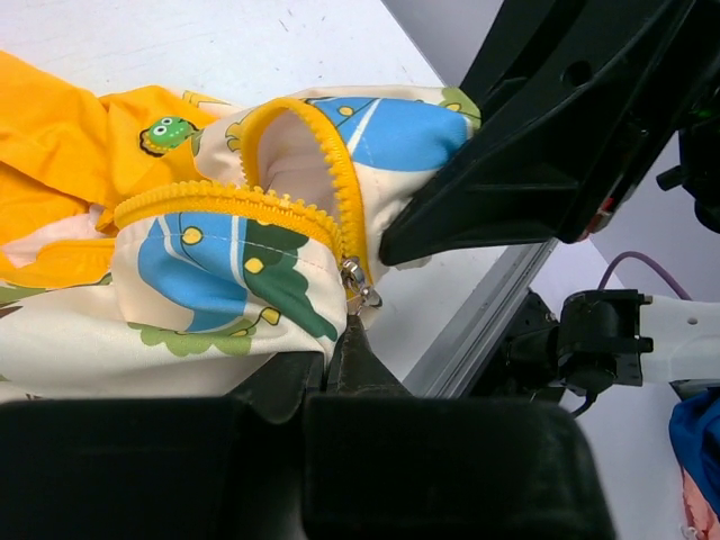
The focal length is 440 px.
**Question:** Check whether the metal zipper slider seen at <359, 281> lies at a greater depth than the spot at <300, 395>.
**Answer:** yes

**Question:** Depth estimate for the spot at <476, 185>, please. Report lengths in cm.
**Answer:** 14.6 centimetres

**Question:** What's the camera's distance to the cream fabric seen at <225, 304> (cm)?
**Answer:** 10.8 centimetres

**Question:** Determine whether the spot at <701, 331> is positioned farther from the camera than the spot at <496, 95>.
**Answer:** yes

**Question:** Range to the spot at <253, 75> (cm)?
**Answer:** 44.5 centimetres

**Question:** What depth would a depth sensor at the camera report for the spot at <326, 269> (cm)?
**Answer:** 11.1 centimetres

**Question:** Estimate depth: the spot at <84, 376>. Report lengths in cm.
**Answer:** 11.2 centimetres

**Question:** How far off is the cream fabric seen at <225, 304> from the metal zipper slider seen at <359, 281> (cm)?
**Answer:** 4.3 centimetres

